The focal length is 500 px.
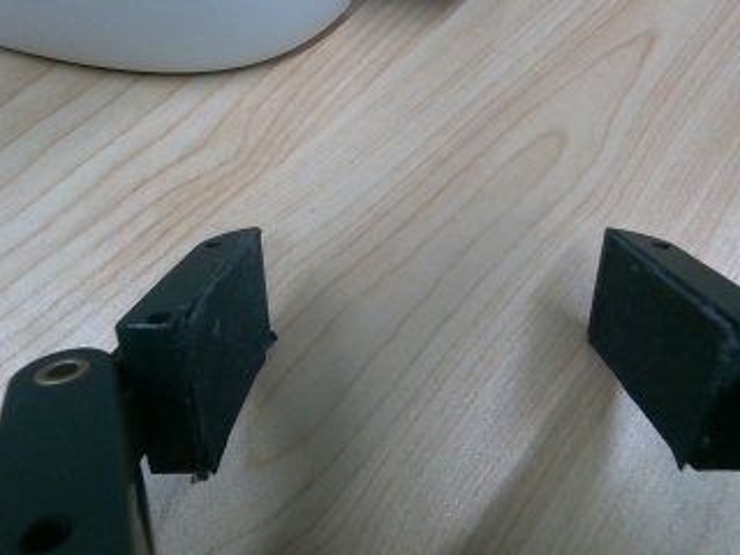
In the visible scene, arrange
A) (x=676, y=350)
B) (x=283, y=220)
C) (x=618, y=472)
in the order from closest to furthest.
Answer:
(x=676, y=350) < (x=618, y=472) < (x=283, y=220)

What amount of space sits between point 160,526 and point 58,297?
0.177ft

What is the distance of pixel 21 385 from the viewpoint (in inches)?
2.54

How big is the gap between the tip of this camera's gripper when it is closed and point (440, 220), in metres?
0.016

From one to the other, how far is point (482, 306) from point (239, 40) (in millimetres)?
90

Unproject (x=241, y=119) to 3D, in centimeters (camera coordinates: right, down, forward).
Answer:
(-3.3, -4.1, 13.2)

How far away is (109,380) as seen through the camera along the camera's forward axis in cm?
6.5

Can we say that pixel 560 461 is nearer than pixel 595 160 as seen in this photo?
Yes

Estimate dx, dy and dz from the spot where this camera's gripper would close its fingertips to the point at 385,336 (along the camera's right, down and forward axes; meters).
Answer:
(-0.013, 0.010, -0.006)

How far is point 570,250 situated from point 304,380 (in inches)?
2.57

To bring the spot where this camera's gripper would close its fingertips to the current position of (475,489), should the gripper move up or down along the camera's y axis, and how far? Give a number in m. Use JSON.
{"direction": "down", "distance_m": 0.037}

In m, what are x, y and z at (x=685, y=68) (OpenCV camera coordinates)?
(0.088, -0.059, 0.135)

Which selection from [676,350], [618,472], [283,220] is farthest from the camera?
[283,220]

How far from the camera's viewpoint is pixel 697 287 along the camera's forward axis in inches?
2.62

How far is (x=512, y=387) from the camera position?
9.9cm

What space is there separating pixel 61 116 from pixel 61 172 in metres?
0.018

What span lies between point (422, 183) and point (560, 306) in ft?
0.142

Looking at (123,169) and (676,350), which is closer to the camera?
(676,350)

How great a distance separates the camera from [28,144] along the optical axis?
13.0 cm

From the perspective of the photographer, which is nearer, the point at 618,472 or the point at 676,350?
the point at 676,350

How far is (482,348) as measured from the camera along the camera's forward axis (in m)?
0.103

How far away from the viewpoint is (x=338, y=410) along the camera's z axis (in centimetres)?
9.9

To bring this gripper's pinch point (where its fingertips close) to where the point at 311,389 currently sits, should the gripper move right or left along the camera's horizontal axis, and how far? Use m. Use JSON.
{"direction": "left", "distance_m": 0.028}

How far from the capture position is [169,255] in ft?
0.377

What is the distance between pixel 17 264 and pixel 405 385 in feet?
0.296

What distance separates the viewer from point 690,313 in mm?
66

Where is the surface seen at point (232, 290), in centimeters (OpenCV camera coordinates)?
(-2.2, 0.2, 8.2)
